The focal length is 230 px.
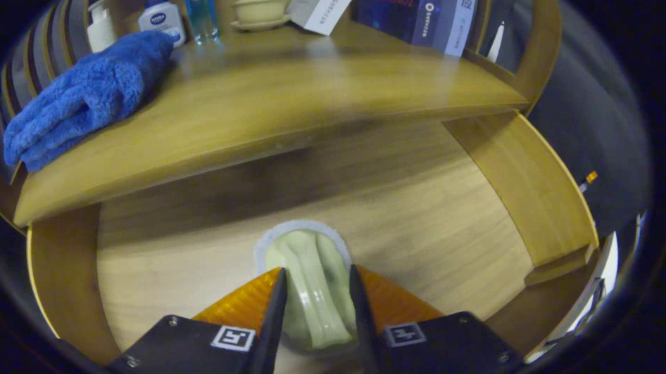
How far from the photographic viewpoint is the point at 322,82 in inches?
5.36

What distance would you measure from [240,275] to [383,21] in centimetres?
39.2

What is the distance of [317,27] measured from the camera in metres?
0.198

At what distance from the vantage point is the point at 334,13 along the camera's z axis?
184 mm

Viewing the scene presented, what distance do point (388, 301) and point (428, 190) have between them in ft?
0.557

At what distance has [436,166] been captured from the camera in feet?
0.837

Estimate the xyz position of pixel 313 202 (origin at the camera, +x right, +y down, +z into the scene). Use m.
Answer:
(-0.018, 0.016, 0.215)

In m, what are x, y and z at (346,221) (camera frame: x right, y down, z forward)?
(0.012, 0.036, 0.207)

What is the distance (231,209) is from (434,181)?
21.5cm

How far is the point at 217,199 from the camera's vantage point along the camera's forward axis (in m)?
0.206

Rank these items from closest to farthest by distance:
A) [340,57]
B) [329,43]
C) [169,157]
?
[169,157], [340,57], [329,43]

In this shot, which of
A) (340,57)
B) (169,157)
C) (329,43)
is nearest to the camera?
(169,157)

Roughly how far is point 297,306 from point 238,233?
0.103 m

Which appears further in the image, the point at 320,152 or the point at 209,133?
the point at 320,152

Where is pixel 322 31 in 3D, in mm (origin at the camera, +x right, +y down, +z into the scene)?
(-8, -201, 204)

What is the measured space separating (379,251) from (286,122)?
0.146 meters

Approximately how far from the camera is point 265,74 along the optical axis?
14.3cm

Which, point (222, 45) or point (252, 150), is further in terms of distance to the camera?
point (222, 45)

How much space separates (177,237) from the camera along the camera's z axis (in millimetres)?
179

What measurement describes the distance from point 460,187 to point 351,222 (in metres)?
0.141

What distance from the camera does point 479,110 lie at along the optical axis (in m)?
0.145

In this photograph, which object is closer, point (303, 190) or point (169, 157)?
point (169, 157)

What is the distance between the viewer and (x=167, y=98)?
0.124 meters
